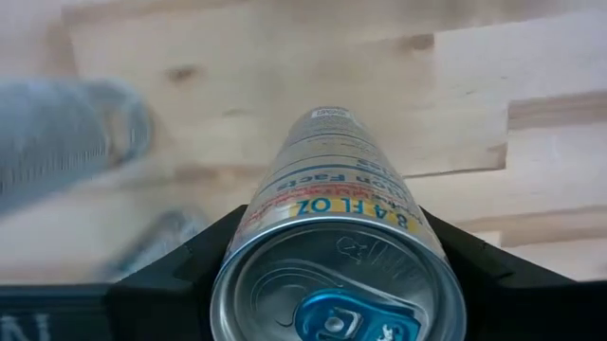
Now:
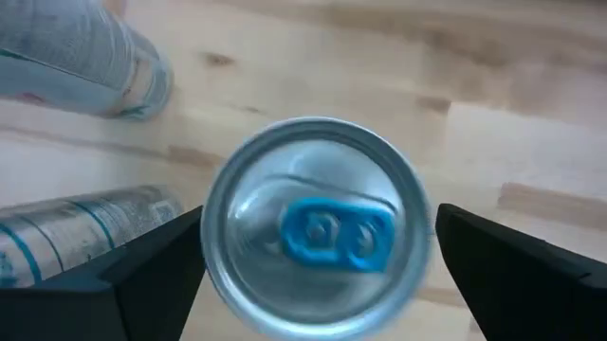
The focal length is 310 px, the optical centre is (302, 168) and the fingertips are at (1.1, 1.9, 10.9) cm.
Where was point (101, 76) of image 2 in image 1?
[80, 154]
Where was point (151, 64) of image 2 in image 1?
[121, 108]
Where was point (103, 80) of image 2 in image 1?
[85, 155]
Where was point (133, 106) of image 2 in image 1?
[124, 154]
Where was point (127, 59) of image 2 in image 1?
[96, 120]
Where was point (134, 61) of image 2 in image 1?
[102, 118]
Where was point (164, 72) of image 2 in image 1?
[137, 106]
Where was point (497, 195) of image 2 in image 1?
[504, 118]
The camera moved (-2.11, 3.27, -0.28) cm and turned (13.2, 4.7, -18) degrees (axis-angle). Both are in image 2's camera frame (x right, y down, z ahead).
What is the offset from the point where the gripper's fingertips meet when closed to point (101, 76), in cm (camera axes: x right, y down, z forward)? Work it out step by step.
In image 1: (80, 154)
Lens distortion: small
With the camera's turn undone = (80, 154) rotated by (-13.2, -4.7, 18) degrees = (47, 150)
Shift in y = 150 - 76 = 74 px
Pixels from centre = 150 - 168 = -18 px
Depth = (focal length * move down - pixels from centre * move ahead) / shift = (310 * 3.27 - (-18) * (-0.28)) / 74 = (1013.7 - 5.04) / 74 = 1008.66 / 74 = 13.6 cm
Right of the camera ~ -9.0 cm
Down from the camera ~ -4.1 cm
From the fingertips = (right, down, depth) - fingertips = (-9.0, -4.1, 13.6) - (1.1, 1.9, 10.9) = (-10.1, -6.0, 2.7) cm
Is that point where the fingertips would close? no
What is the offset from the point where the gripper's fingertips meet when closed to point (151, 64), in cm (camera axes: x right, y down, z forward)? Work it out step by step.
In image 1: (121, 108)
Lens distortion: small
With the camera's turn undone = (121, 108) rotated by (-13.2, -4.7, 18) degrees = (111, 121)
Shift in y = 121 - 64 = 57 px
Pixels from centre = 121 - 168 = -47 px
Depth = (focal length * move down - pixels from centre * move ahead) / shift = (310 * 3.27 - (-47) * (-0.28)) / 57 = (1013.7 - 13.16) / 57 = 1000.54 / 57 = 17.6 cm
Right of the camera = (x - centre x) * depth / focal length = (151 - 302) * 17.6 / 310 = -8.6 cm
Down from the camera = (y - centre y) * depth / focal length = (64 - 168) * 17.6 / 310 = -5.9 cm
From the fingertips = (right, down, depth) - fingertips = (-8.6, -5.9, 17.6) - (1.1, 1.9, 10.9) = (-9.7, -7.8, 6.7) cm
Is that point where the fingertips would close? no
